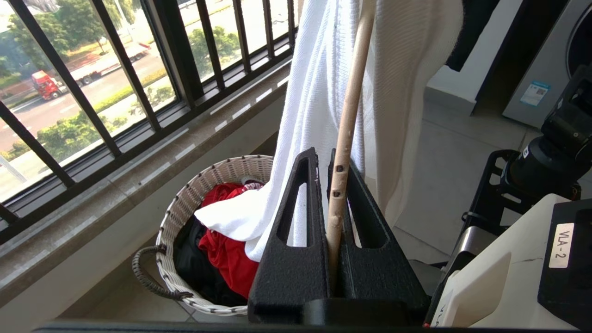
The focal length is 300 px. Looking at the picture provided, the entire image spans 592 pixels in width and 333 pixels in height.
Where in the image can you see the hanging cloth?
[315,69]

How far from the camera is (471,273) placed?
1.187 ft

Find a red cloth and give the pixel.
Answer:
(226,249)

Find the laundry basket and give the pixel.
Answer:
(185,207)

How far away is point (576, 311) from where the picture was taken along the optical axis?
0.579 feet

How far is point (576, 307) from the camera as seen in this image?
17.7 cm

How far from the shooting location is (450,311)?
1.250 ft

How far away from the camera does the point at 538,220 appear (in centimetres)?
25.7

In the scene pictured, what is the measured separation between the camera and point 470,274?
1.204 feet

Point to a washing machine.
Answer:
[555, 69]
